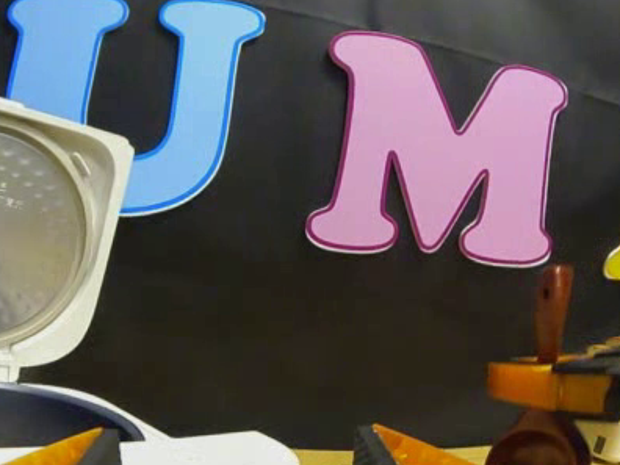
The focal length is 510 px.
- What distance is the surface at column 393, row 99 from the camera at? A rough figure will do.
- In camera coordinates, the surface at column 393, row 99 has a depth of 24 inches.
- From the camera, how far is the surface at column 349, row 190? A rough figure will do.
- The depth of the surface at column 349, row 190 is 24 inches.
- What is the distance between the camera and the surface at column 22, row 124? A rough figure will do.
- The surface at column 22, row 124 sits 14 inches from the camera.
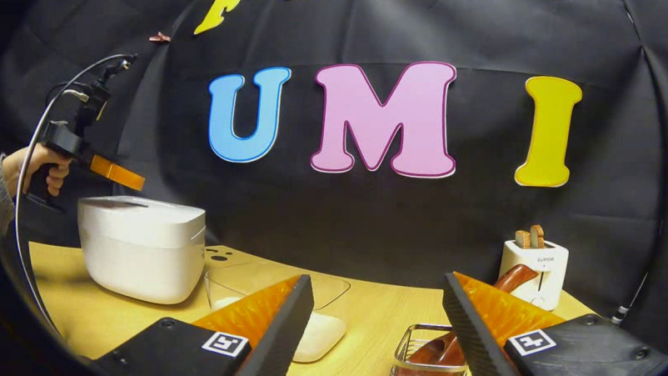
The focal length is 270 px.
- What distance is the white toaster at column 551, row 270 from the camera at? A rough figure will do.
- In camera coordinates, the white toaster at column 551, row 270 has a depth of 15 inches.
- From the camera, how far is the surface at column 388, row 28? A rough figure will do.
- The depth of the surface at column 388, row 28 is 24 inches.
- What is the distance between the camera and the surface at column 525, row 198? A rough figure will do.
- The surface at column 525, row 198 sits 20 inches from the camera.
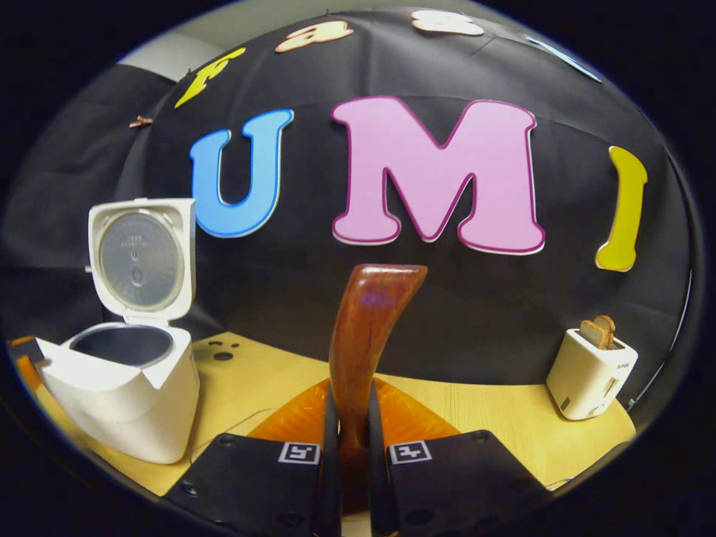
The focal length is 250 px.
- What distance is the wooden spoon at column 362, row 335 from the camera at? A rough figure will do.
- In camera coordinates, the wooden spoon at column 362, row 335 has a depth of 3 inches.
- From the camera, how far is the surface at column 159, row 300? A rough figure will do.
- The depth of the surface at column 159, row 300 is 12 inches.
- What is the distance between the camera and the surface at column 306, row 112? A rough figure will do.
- The surface at column 306, row 112 sits 15 inches from the camera.
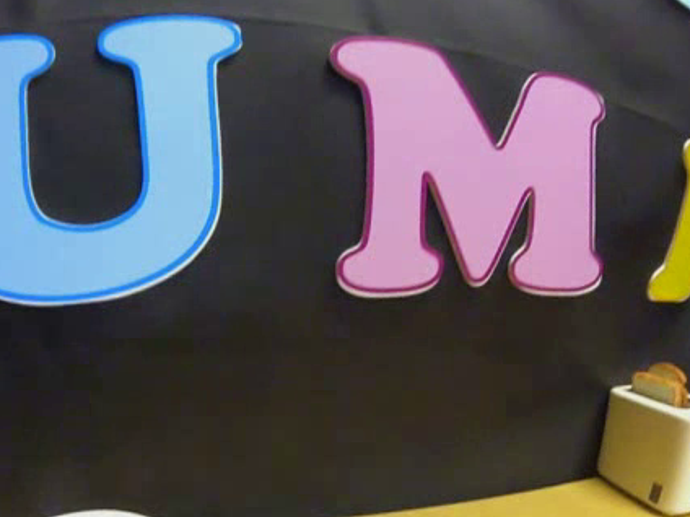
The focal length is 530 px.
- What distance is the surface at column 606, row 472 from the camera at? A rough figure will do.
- In camera coordinates, the surface at column 606, row 472 has a depth of 29 inches.
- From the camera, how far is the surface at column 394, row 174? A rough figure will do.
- The depth of the surface at column 394, row 174 is 21 inches.
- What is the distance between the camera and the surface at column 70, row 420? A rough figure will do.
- The surface at column 70, row 420 sits 17 inches from the camera.
